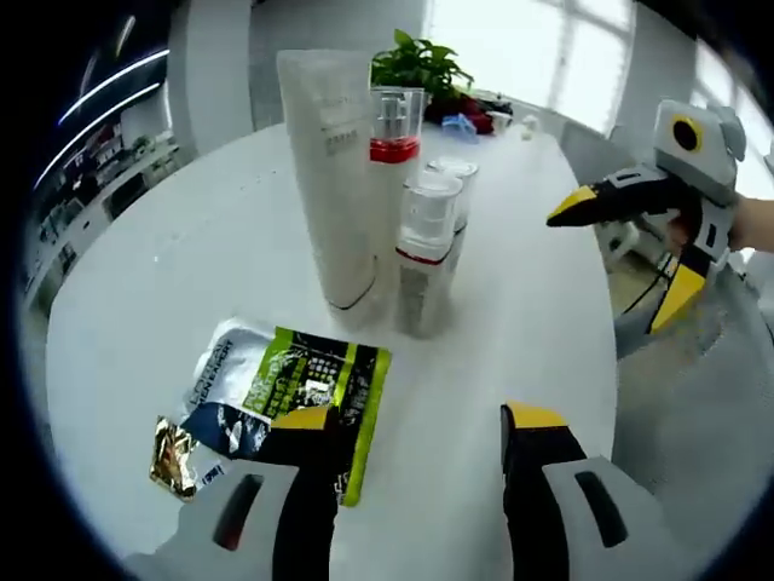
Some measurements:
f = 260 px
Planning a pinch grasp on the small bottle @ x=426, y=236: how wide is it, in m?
Around 0.029 meters
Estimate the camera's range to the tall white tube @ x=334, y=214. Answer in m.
Around 0.119 meters
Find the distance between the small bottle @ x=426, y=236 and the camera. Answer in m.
Around 0.129 meters
